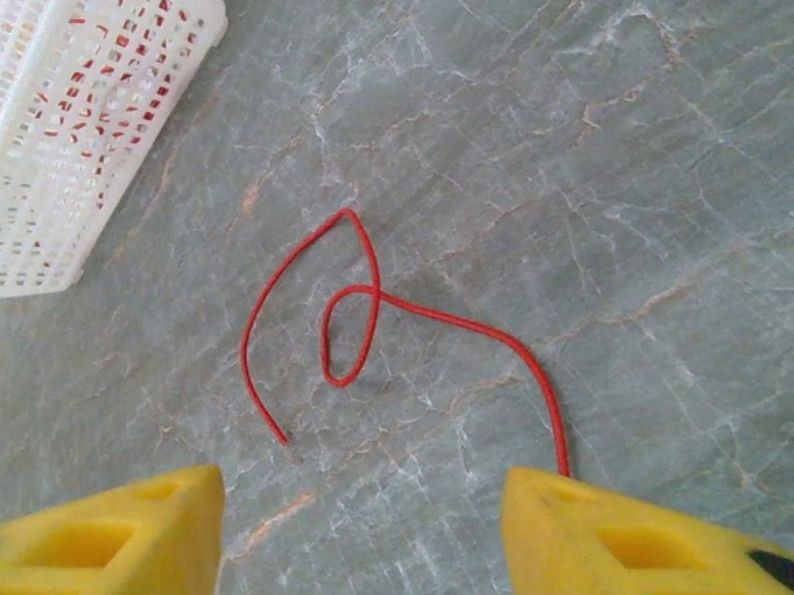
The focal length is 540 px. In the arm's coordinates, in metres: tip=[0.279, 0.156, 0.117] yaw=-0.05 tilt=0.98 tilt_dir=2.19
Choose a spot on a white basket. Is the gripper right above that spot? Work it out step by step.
White basket: at (71, 63)
Spot straight below the gripper: (584, 464)
Gap right in the image: about -0.236 m
Gap up in the image: about 0.216 m
Image right, in the arm's axes = (cos(yaw), sin(yaw)) = (cos(-0.05), sin(-0.05)) = (0.999, -0.050)
Image up, in the arm's axes = (-sin(yaw), cos(yaw)) = (0.050, 0.999)
Move = gap right * image right + gap up * image up = -0.236 * (0.999, -0.050) + 0.216 * (0.050, 0.999) = (-0.225, 0.228) m
Target = tip + move = (0.279, 0.156) + (-0.225, 0.228) = (0.054, 0.384) m
Length of the move = sqrt((-0.225)^2 + 0.228^2) = 0.320 m
Lined up (within 0.02 m)? 0.320 >= 0.02, so no
